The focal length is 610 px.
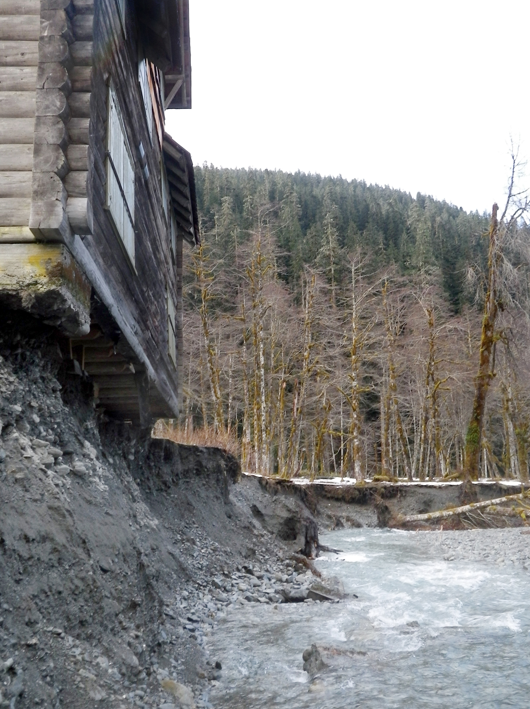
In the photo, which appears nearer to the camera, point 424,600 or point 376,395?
point 424,600

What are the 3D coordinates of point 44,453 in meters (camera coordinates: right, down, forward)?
(-1.76, 0.80, 4.89)

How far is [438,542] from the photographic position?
52.4ft

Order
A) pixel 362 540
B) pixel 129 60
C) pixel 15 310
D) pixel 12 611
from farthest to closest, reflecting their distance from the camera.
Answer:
pixel 362 540, pixel 129 60, pixel 15 310, pixel 12 611

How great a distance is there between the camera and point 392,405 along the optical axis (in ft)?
96.9

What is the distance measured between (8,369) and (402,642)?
5.05 meters

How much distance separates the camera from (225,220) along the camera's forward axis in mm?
54250

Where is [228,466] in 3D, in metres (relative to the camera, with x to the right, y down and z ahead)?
(-0.89, 2.72, 14.91)

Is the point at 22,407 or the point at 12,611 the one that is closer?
the point at 12,611

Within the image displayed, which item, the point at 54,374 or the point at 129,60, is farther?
the point at 129,60

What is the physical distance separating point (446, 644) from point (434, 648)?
23cm

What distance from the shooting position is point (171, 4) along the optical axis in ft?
26.4

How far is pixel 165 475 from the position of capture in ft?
35.8

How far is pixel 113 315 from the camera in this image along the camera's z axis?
5.90 m

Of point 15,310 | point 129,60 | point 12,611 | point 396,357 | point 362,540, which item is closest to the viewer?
point 12,611

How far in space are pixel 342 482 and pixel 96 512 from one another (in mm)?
22295

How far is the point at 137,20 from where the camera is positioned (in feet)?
27.4

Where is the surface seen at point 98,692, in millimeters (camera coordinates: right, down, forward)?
(-1018, 2064, 3754)

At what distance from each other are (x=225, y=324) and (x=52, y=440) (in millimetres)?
24519

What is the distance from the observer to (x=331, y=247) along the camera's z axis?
46.7 meters

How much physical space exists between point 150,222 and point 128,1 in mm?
2881

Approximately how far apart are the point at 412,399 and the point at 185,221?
2966 cm

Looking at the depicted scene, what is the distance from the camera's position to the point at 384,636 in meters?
6.93
